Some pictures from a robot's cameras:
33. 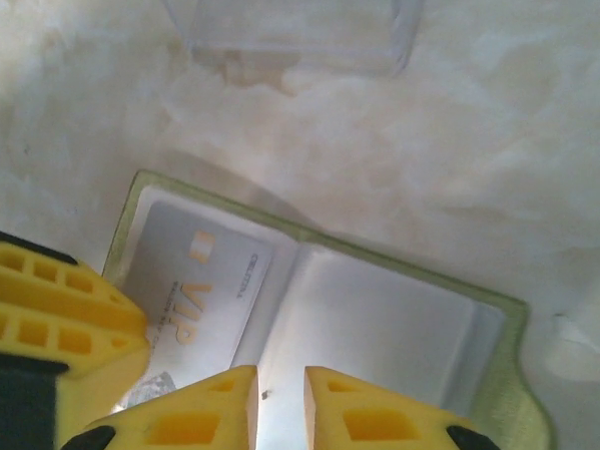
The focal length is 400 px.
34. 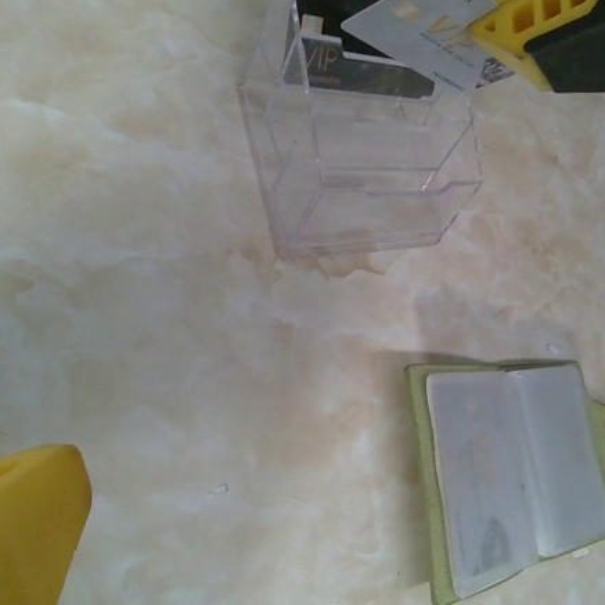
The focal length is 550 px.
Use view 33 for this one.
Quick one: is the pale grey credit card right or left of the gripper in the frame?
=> left
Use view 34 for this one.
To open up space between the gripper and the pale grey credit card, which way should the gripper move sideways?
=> left
